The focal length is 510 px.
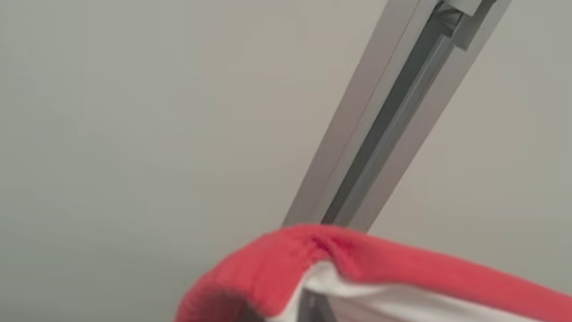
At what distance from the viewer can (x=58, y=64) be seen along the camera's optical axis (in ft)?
0.920

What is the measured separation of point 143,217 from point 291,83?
5.06 inches

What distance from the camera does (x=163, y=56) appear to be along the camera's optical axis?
0.281 m

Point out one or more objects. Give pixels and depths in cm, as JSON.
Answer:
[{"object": "slanted metal rail", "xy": [421, 51], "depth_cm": 30.4}]

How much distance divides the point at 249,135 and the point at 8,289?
0.683 feet

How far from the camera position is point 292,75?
0.956 ft

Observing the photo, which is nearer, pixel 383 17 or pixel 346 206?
pixel 383 17

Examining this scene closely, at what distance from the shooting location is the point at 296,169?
1.057 feet

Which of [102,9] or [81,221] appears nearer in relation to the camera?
[102,9]

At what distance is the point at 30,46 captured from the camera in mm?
276

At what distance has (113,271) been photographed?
352mm

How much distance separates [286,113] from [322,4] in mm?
62

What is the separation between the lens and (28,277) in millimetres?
351

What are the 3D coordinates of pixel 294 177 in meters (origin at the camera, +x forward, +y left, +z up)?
(0.324, -0.005, -0.011)

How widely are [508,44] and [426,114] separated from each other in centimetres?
6.0

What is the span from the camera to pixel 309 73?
0.957ft

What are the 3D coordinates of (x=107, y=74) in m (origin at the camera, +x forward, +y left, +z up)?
(0.285, 0.096, 0.046)
